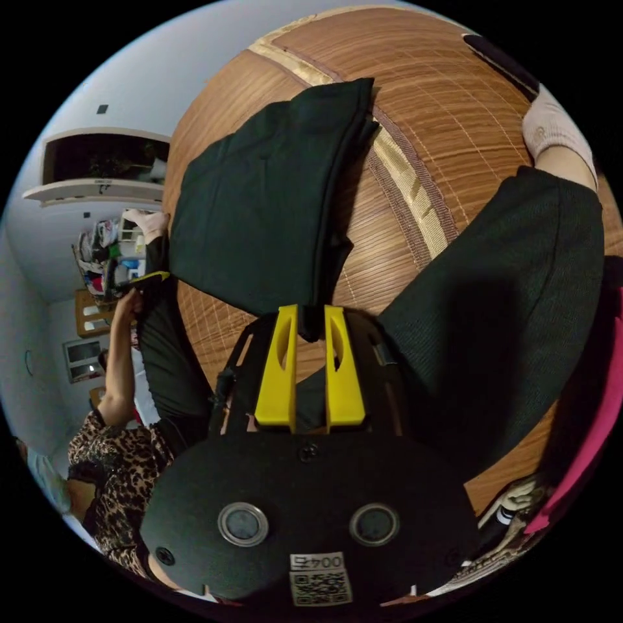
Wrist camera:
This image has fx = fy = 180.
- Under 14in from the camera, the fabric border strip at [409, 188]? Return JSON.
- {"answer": true}
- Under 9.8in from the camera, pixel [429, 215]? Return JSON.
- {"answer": true}
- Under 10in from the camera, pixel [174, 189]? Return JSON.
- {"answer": false}
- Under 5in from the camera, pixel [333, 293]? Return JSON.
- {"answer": false}
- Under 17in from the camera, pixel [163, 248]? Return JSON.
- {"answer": false}
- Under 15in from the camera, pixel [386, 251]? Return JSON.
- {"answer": true}
